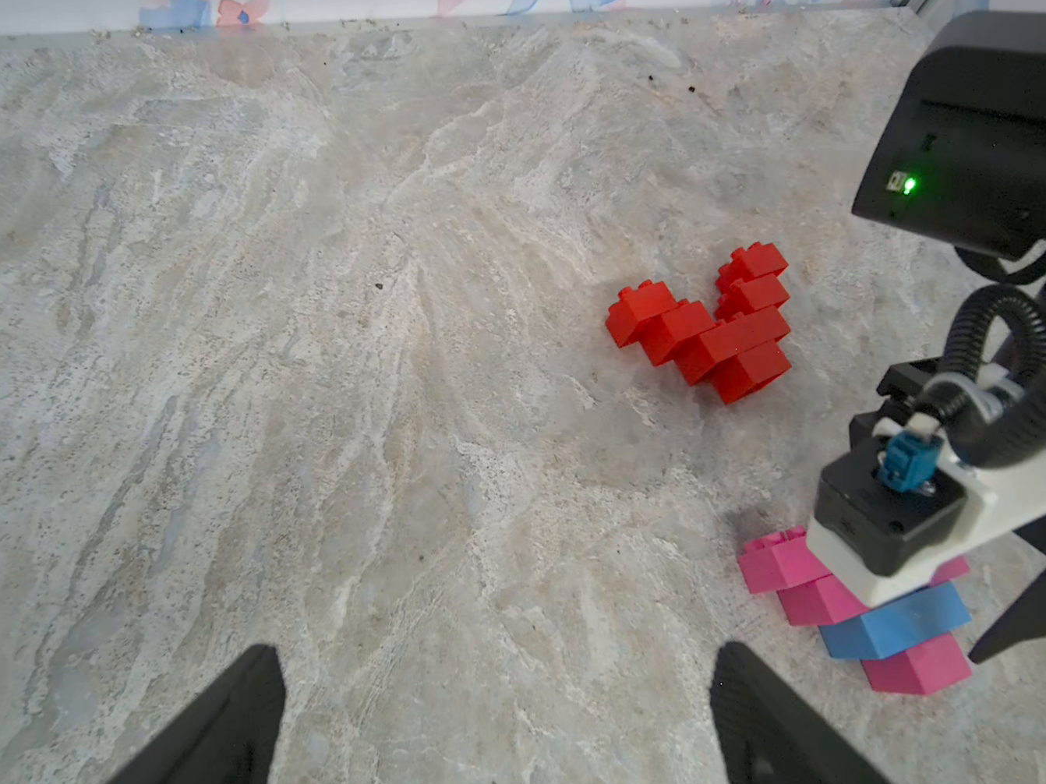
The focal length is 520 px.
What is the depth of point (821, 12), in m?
0.572
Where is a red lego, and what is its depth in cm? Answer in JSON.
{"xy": [701, 326], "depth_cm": 31.6}
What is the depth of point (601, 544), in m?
0.279
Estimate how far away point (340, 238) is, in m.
0.331
